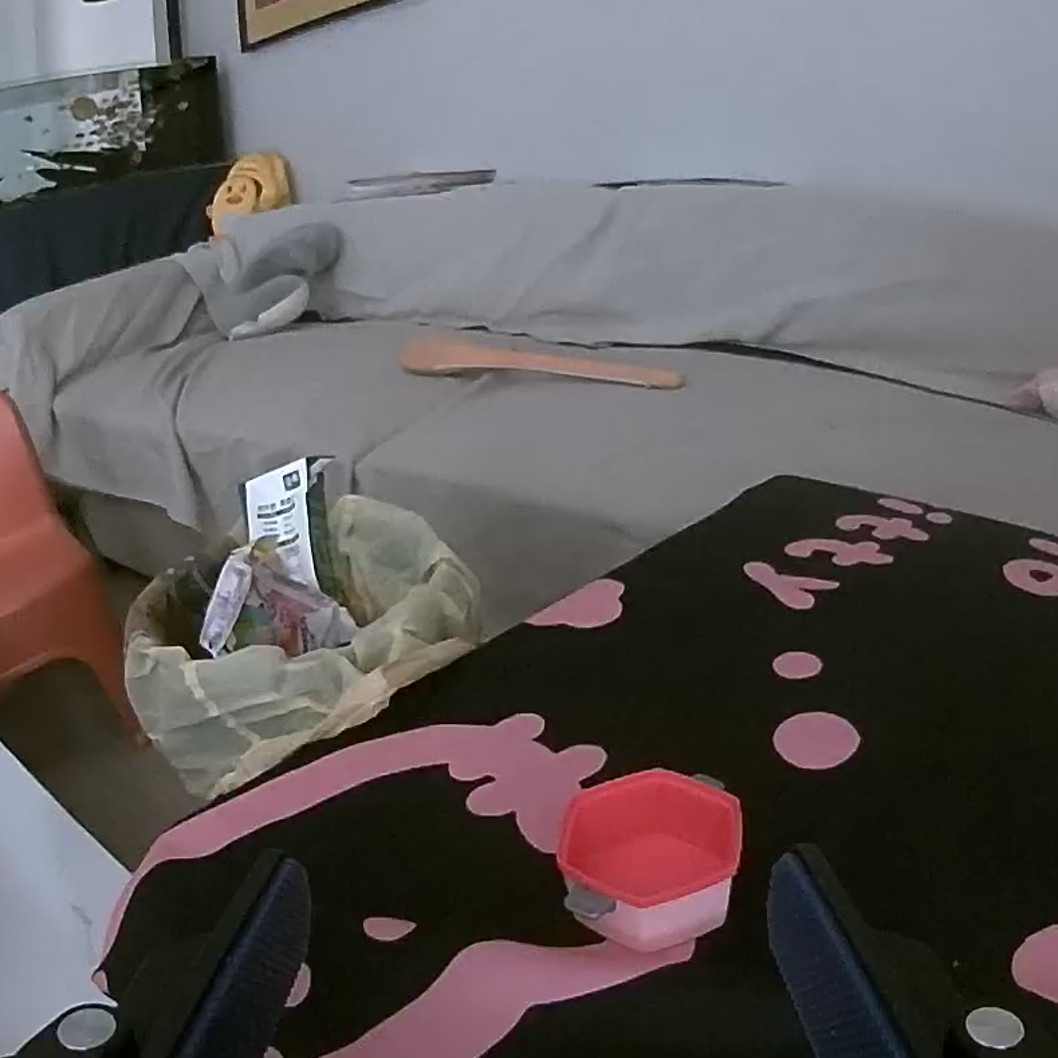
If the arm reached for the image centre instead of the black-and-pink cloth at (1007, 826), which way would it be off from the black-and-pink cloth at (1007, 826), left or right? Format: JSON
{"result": "left"}
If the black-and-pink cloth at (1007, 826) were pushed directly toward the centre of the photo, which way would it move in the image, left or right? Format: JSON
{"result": "left"}
